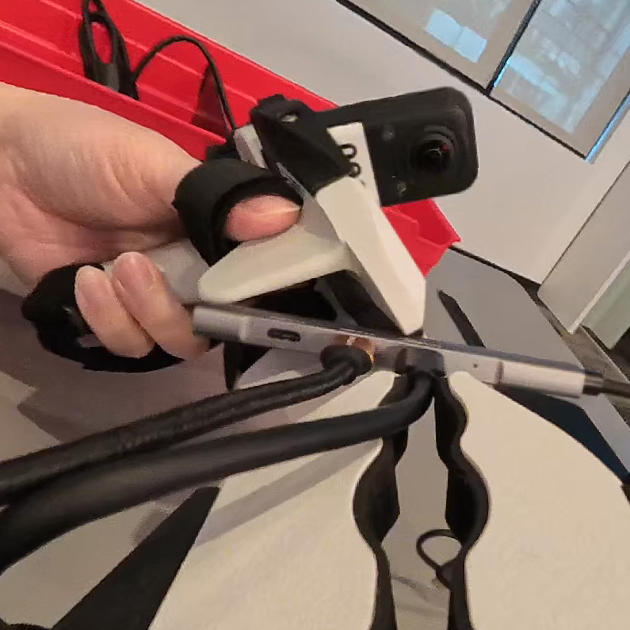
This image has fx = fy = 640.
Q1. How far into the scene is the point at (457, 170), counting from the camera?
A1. 30 cm or so.

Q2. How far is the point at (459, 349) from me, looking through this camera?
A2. 17 cm, roughly.

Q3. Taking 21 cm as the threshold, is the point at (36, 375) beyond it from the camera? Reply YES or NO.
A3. YES

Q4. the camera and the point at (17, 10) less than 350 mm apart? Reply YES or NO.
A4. NO

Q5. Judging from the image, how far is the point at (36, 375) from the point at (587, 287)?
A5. Looks like 343 cm.

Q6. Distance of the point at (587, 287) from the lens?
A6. Approximately 332 cm.

